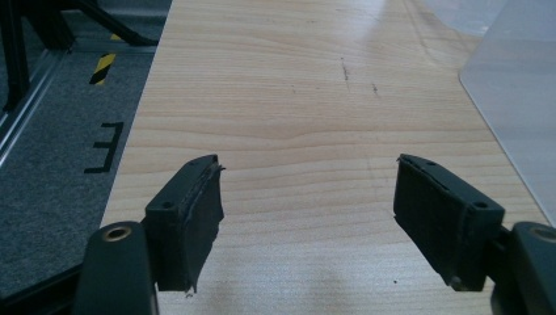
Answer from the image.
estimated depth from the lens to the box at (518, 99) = 7.4 inches
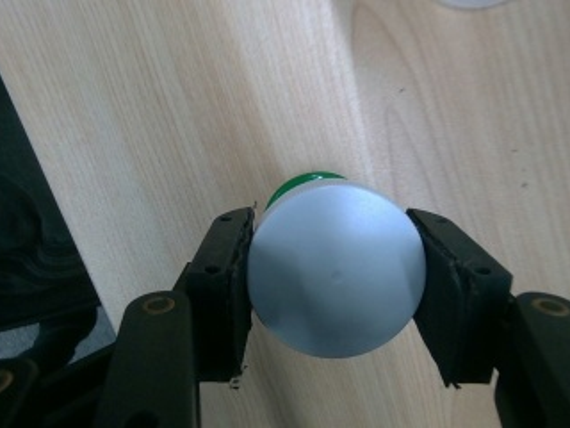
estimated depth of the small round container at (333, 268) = 3.3 inches
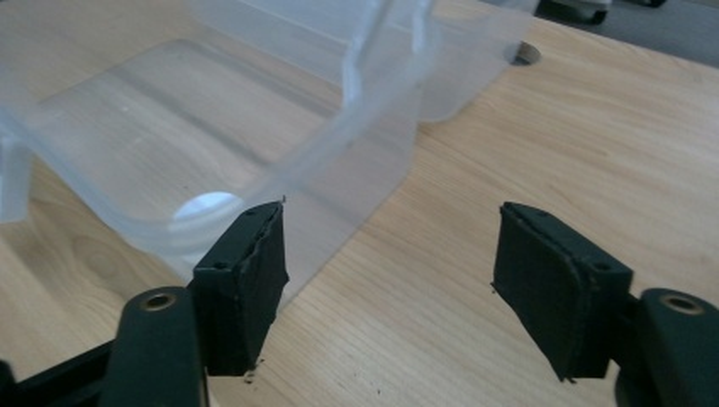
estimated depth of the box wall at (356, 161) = 9.6 inches
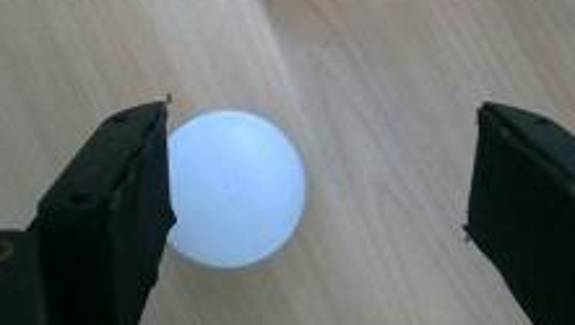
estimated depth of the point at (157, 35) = 7.8 inches
